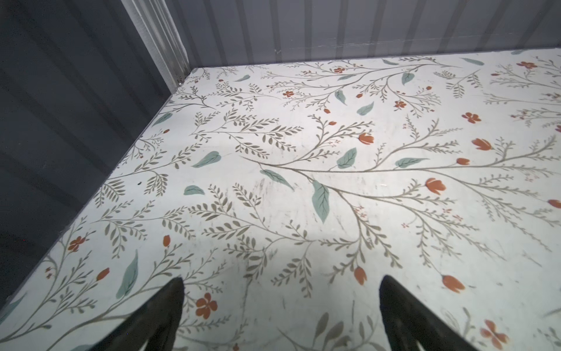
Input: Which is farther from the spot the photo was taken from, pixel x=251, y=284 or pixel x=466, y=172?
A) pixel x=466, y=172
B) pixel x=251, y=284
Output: A
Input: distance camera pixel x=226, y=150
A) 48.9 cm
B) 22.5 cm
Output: B
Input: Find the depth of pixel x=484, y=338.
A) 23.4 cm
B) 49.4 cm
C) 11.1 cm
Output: C
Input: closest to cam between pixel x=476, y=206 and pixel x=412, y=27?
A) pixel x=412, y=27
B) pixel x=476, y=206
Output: B
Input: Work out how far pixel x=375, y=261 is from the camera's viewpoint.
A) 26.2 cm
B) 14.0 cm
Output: B
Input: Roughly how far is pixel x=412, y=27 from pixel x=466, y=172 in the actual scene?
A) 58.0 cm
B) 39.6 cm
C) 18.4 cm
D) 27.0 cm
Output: D
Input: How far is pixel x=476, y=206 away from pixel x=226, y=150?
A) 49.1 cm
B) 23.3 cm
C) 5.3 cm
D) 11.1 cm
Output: B
